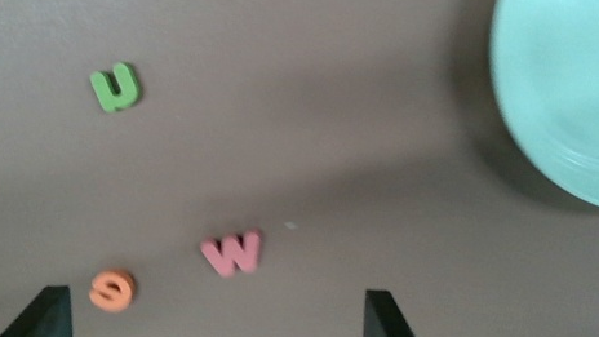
Which way to the blue plate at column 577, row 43 from the tool tip, left or right?
(a) left (b) right
(b)

From the gripper's perspective, how far above or below its aim is the blue plate?
(a) 8.9 cm up (b) 8.9 cm down
(a)

how far ahead along the gripper direction is the blue plate
(a) 8.3 cm (b) 12.5 cm
(b)

